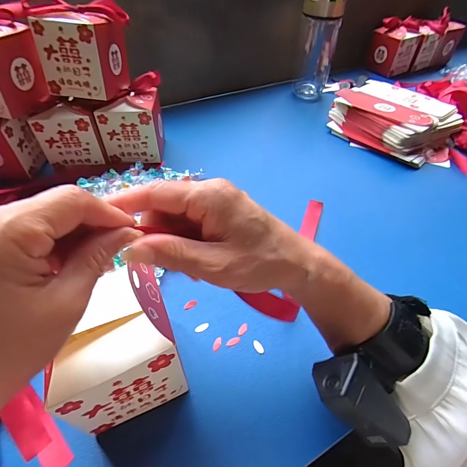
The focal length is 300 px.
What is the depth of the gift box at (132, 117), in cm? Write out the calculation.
Opposite edges: (150, 71), (150, 164)
Real span ≈ 14.2 cm
Span in the image = 164 - 71 = 93 px
Distance from the camera = focal length * real span / span in the image = 300 * 14.2 / 93 = 45.8 cm
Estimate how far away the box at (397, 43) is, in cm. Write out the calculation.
Opposite edges: (399, 18), (377, 74)
Real span ≈ 15.2 cm
Span in the image = sqrt((399 - 377)^2 + (74 - 18)^2) = 60 px
Distance from the camera = focal length * real span / span in the image = 300 * 15.2 / 60 = 76.0 cm
